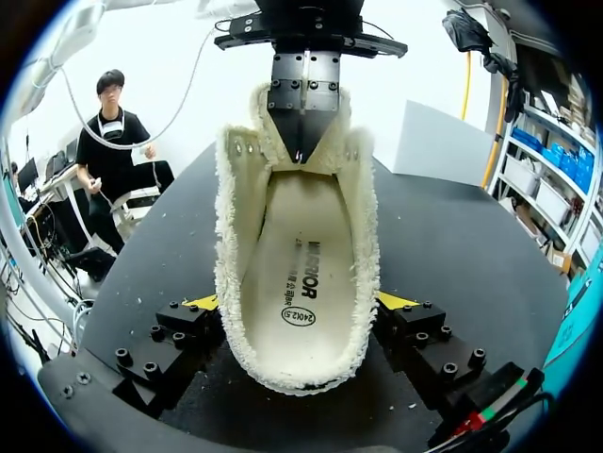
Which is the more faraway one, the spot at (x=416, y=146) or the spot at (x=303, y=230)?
the spot at (x=416, y=146)
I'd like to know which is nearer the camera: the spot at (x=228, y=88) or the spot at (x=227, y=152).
the spot at (x=227, y=152)
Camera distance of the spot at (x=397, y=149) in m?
0.308 m
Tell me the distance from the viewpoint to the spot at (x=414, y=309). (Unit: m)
0.072 m
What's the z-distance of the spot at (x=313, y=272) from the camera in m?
0.121 m
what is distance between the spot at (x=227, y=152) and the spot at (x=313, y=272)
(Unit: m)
0.087 m
